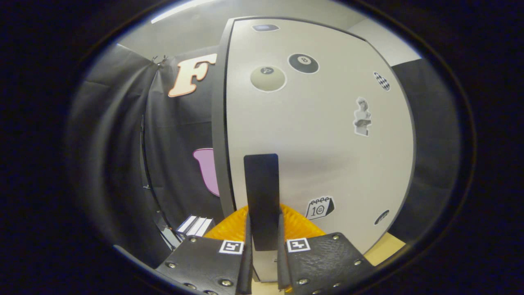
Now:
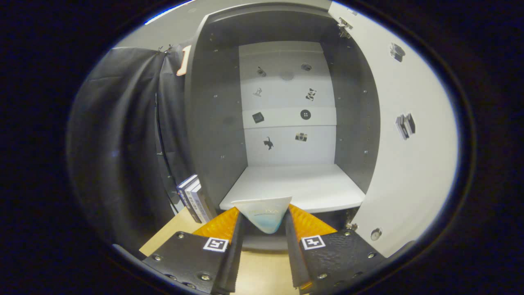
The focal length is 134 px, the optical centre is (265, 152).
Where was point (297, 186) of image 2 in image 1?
hidden
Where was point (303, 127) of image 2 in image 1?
hidden
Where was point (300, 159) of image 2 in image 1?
hidden
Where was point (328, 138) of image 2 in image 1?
hidden
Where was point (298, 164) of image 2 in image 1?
hidden
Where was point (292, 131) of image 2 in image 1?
hidden
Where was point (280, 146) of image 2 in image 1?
hidden
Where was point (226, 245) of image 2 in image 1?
on the gripper
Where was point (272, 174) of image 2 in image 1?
hidden
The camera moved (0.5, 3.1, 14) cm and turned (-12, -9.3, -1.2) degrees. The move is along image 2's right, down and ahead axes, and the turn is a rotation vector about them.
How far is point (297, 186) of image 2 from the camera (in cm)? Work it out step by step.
In image 1: hidden, so can't triangulate
Estimated depth ≈ 32.3 cm
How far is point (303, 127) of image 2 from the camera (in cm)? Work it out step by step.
In image 1: hidden, so can't triangulate
Estimated depth ≈ 45.1 cm
